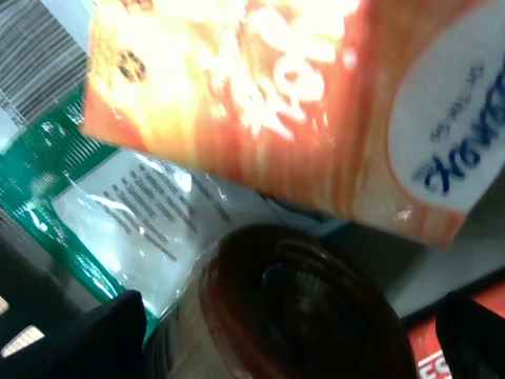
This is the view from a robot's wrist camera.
[request] Homework: in the wrist camera image, how far above or below the gripper axis is the brown jar lid (cm)? Digits only. Positive means down.
[reply] 0.2
[request] How far do the arm's fingertips sit from the packet at column 360, row 105 (cm)? Digits only.
[reply] 6.3
[request] Does the brown jar lid appear on the left or right relative to the tool tip?
[reply] right
